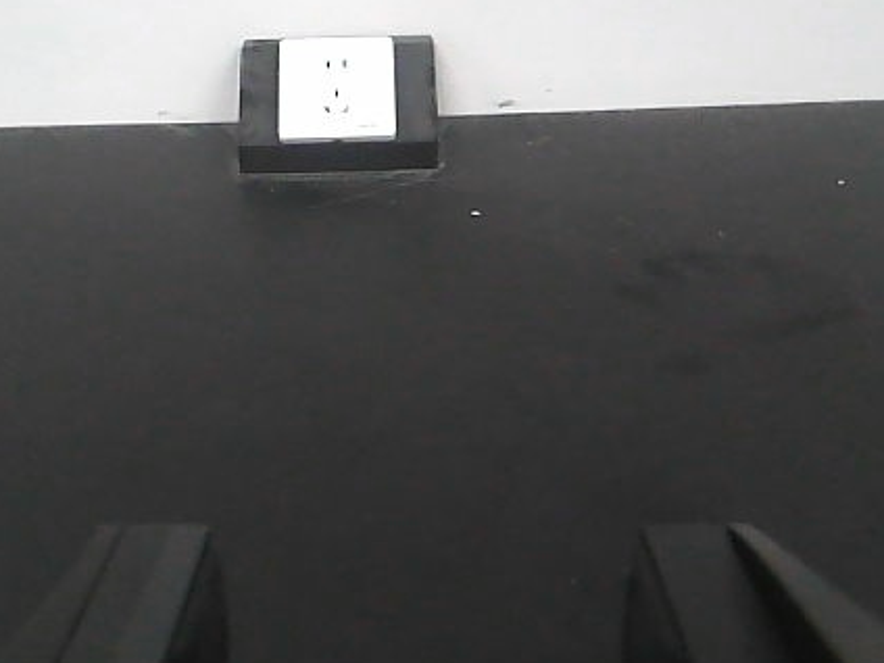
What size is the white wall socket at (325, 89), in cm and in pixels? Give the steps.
Actual size ≈ 8.6 cm
Edge pixels: (278, 89), (395, 89)
Apparent size = 395 − 278 = 117 px
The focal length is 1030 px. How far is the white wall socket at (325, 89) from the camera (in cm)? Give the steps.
Depth = focal length × actual size ÷ apparent size = 1030 × 8.6 ÷ 117 = 75.7 cm
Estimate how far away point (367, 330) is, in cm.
60.6
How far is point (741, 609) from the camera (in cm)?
9.8
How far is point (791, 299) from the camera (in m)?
0.62
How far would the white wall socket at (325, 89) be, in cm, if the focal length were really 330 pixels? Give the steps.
Depth = focal length × actual size ÷ apparent size = 330 × 8.6 ÷ 117 = 24.3 cm
